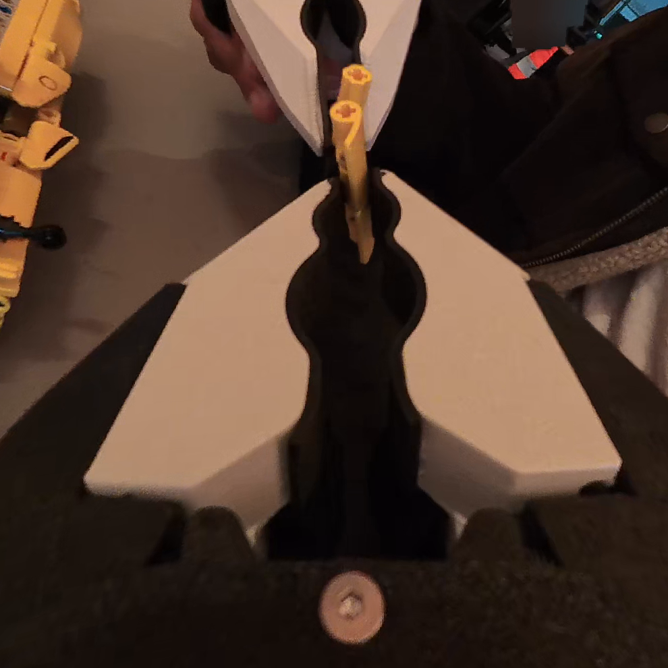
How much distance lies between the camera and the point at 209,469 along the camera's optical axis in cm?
7.1

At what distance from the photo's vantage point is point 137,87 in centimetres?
28.9

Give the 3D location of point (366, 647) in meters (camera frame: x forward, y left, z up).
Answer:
(0.054, -0.003, -0.026)

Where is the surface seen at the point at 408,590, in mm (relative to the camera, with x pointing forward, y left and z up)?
(57, -7, -23)

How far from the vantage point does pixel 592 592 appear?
0.056 m

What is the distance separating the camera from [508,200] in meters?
0.378

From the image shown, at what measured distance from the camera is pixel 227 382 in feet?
0.263

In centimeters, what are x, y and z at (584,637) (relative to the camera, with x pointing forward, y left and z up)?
(5.3, -2.2, -2.6)

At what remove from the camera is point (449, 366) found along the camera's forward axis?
0.081m

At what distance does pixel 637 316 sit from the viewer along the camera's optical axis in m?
0.320

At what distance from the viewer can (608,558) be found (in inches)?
2.40

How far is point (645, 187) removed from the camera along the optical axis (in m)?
0.304
